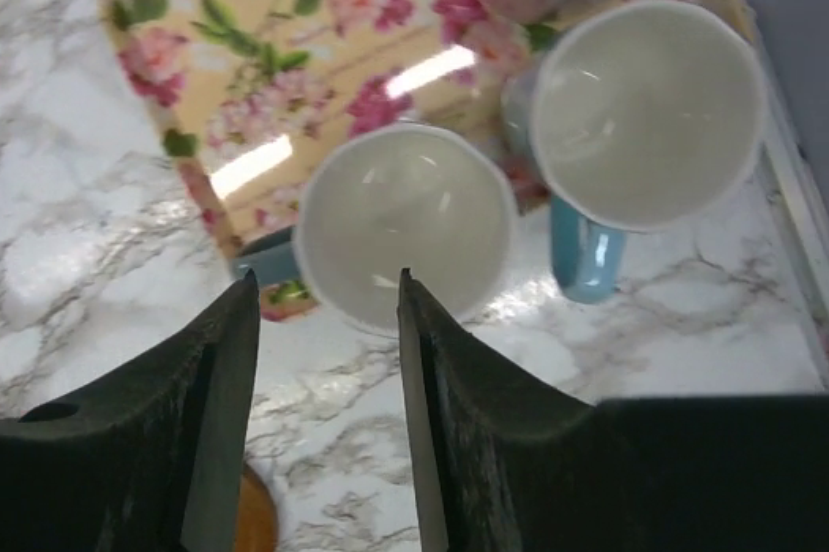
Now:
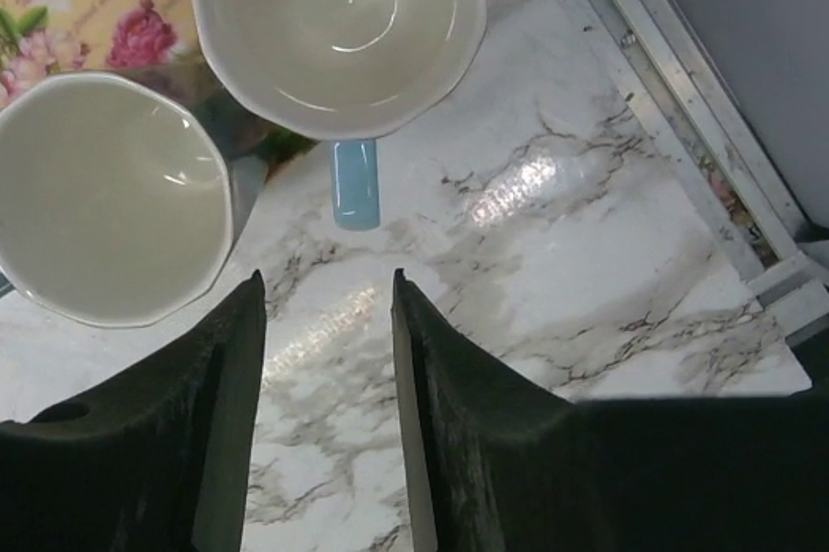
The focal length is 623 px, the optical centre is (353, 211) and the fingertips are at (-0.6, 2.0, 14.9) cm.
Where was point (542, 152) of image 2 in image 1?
[689, 274]
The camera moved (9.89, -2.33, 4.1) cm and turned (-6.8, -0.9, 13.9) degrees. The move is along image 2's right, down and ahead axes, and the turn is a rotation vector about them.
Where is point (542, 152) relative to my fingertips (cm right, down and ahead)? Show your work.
In image 1: (689, 274)
Lens distortion: small
With the camera's turn undone = (689, 274) rotated by (6.8, 0.9, -13.9) degrees = (699, 116)
Shift in x = 699 - 542 = 157 px
Pixels from centre = 699 - 353 = 346 px
Depth = (focal length · move right - pixels from centre · move ahead) / shift = (623 · 9.89 - 346 · 4.1) / 157 = (6161.47 - 1418.6) / 157 = 4742.87 / 157 = 30.2 cm
Right of the camera = (x - centre x) · depth / focal length = (542 - 353) · 30.2 / 623 = 9.2 cm
Down from the camera = (y - centre y) · depth / focal length = (152 - 211) · 30.2 / 623 = -2.9 cm
Offset = (right, down, depth) - fingertips = (9.2, -2.9, 30.2) - (-0.6, 2.0, 14.9) = (9.8, -4.9, 15.3) cm
Would the fingertips close on that exact spot? no
